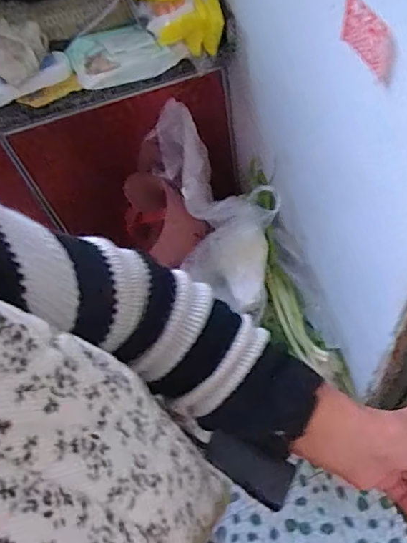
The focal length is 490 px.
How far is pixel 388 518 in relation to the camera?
45.27 inches

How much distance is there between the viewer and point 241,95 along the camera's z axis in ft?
3.18

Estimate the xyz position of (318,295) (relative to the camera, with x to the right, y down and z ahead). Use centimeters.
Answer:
(23.4, 4.6, 95.6)

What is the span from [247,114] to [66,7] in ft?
1.25

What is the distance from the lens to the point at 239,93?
968 millimetres

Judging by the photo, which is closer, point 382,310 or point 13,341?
point 13,341

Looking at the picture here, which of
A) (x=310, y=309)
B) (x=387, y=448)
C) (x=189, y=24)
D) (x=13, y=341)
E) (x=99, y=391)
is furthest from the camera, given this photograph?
(x=310, y=309)

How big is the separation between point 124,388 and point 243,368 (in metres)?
0.12

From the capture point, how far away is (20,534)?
7.71 inches

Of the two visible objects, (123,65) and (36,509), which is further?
(123,65)

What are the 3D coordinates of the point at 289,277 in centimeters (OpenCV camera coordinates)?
(18.2, 1.2, 99.6)

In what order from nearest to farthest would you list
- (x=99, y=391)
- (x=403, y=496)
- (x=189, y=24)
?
(x=99, y=391) < (x=403, y=496) < (x=189, y=24)

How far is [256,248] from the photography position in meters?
0.95

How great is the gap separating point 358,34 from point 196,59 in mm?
458

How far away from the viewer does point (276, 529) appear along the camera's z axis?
118.0 centimetres

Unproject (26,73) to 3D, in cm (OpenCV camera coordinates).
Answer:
(-30.0, -34.3, 86.0)

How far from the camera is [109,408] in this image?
0.785 ft

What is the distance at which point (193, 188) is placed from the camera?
3.391 ft

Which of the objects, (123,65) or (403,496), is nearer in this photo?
(403,496)

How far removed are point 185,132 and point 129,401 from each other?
0.84 m

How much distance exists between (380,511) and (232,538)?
363 mm

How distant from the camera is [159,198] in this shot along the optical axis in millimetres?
1136

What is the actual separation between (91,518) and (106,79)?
2.594 feet
